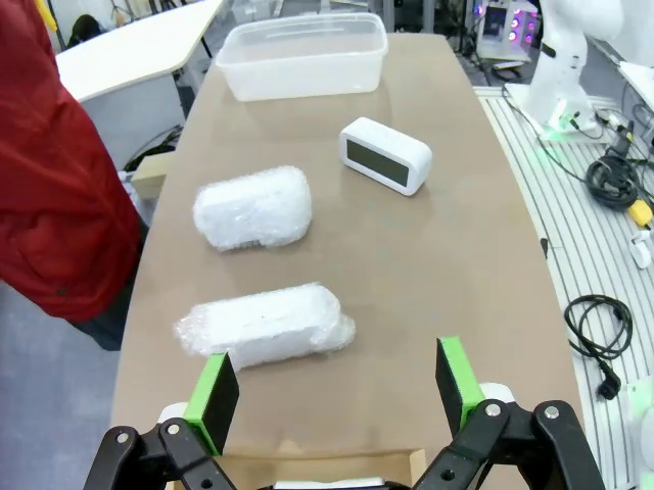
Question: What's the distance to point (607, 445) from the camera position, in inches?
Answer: The range from the camera to point (607, 445) is 16.6 in.

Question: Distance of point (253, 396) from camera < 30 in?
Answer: yes

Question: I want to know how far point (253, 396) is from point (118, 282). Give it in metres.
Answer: The direct distance between point (253, 396) and point (118, 282) works out to 0.454 m.

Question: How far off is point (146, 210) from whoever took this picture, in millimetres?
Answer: Point (146, 210) sits 1696 mm from the camera.

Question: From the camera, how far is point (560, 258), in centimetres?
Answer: The depth of point (560, 258) is 61.5 cm.

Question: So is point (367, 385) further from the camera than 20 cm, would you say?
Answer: yes

